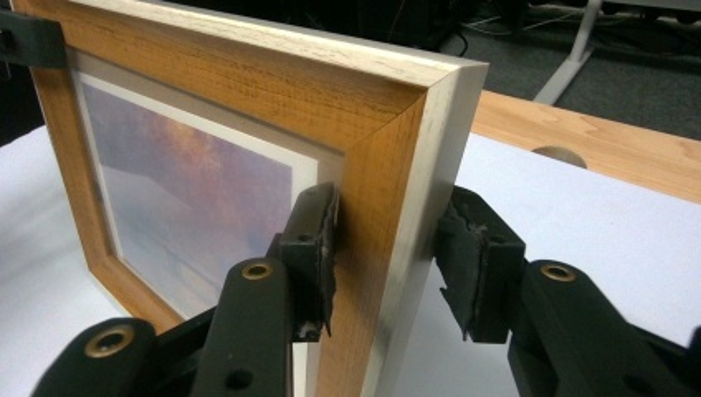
Find the distance between the point at x=602, y=143 and the point at x=584, y=38. (in centimetres) Write numbers in words. One hundred thirty-five centimetres
What's the as-the-crow-flies distance from the point at x=551, y=229 to the point at x=576, y=58 (centimetres)? Write numbers in words. One hundred fifty centimetres
Answer this for the image: the point at x=551, y=229 closer to the camera than the point at x=576, y=58? Yes or no? Yes
